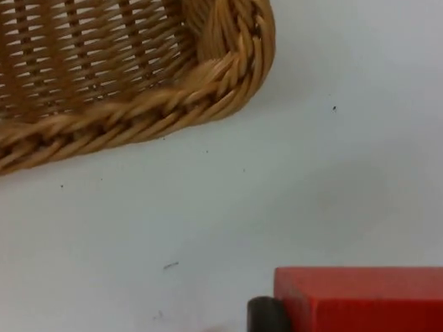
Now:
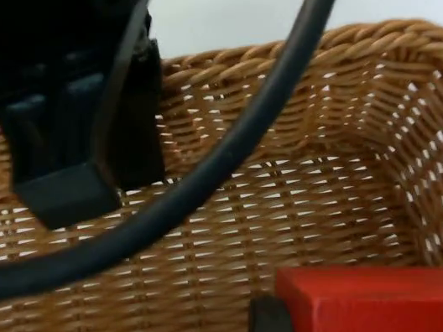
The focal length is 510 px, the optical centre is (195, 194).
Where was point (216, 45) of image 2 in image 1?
out of view
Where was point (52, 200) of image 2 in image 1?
moved
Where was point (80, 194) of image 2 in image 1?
moved
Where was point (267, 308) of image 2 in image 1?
on the gripper
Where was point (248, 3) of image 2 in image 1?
out of view
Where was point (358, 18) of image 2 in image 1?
out of view
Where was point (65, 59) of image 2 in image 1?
out of view
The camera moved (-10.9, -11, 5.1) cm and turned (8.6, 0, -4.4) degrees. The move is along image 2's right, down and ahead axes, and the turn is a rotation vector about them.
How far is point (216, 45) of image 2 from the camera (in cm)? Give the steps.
In image 1: out of view, so can't triangulate
Depth by eye ≈ 41.4 cm
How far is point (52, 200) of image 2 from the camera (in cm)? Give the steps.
In image 1: it moved, so can't triangulate
Depth by eye ≈ 14.0 cm
